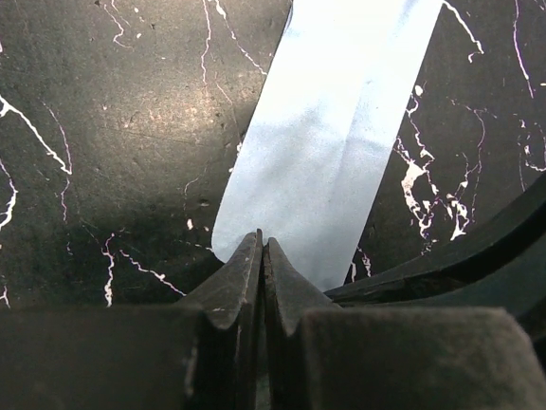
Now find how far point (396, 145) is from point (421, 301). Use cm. Around 9.1 centimetres.
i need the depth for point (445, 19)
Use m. Around 0.175 metres.
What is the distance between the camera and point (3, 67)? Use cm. Around 12.2 centimetres.
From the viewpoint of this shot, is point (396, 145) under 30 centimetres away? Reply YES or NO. YES.
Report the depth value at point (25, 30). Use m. Around 0.123 metres.
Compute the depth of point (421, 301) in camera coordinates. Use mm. Around 98 millimetres.
